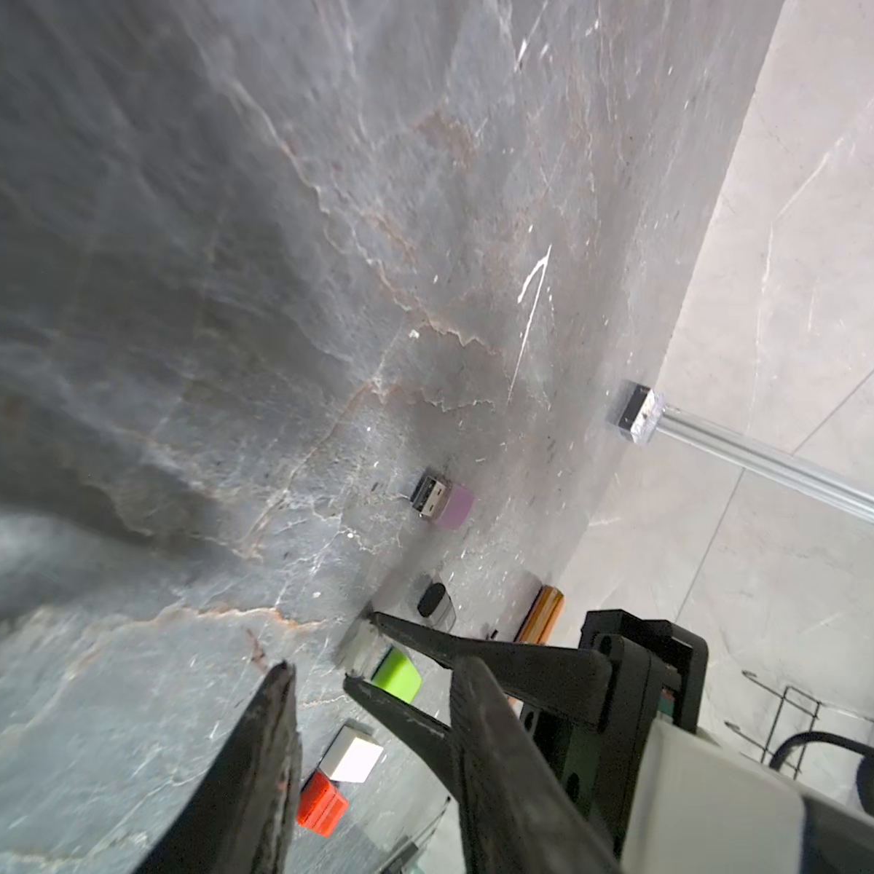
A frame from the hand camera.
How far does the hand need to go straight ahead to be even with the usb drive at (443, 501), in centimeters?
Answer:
8.7 centimeters
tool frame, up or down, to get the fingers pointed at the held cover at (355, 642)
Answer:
down
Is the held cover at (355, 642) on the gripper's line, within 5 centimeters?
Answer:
no
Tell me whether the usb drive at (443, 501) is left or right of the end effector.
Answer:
right
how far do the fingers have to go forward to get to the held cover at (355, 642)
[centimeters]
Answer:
6.6 centimeters
